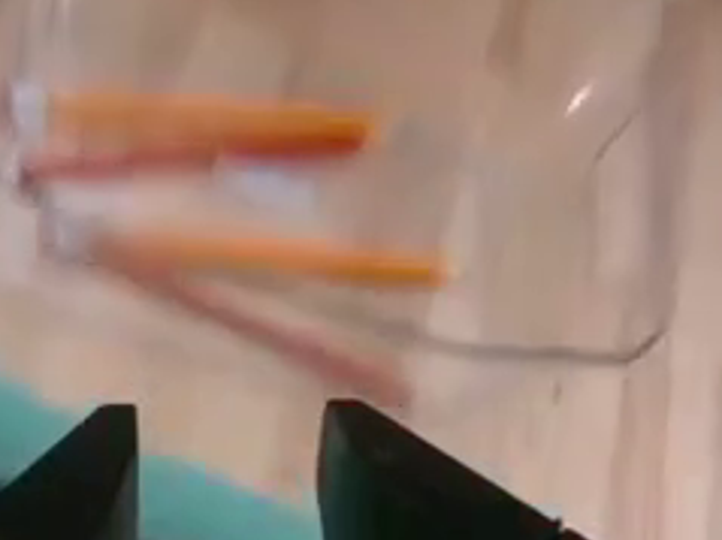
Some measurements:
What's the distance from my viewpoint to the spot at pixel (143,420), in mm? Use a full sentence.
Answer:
The z-distance from the camera to the spot at pixel (143,420) is 361 mm.
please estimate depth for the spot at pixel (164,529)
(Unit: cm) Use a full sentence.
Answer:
The spot at pixel (164,529) sits 35 cm from the camera.
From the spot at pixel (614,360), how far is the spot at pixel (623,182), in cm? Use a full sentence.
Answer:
In the real scene, the spot at pixel (614,360) and the spot at pixel (623,182) are separated by 10 cm, point to point.
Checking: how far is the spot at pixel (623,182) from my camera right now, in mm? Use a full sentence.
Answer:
The spot at pixel (623,182) has a depth from the camera of 520 mm.
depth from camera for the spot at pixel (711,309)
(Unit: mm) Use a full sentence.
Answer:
The spot at pixel (711,309) has a depth from the camera of 503 mm.
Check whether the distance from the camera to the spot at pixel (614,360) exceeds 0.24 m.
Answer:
yes
